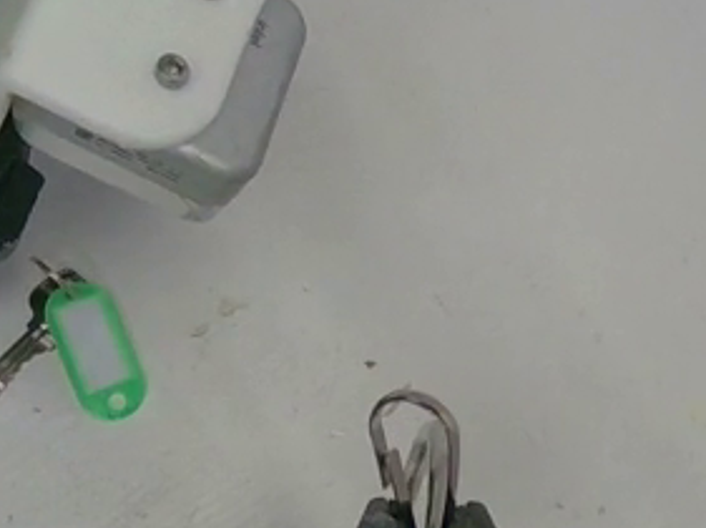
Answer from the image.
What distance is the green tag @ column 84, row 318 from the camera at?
approx. 12.8 inches
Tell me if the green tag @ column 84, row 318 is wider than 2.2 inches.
no
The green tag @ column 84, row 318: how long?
approx. 1.9 inches
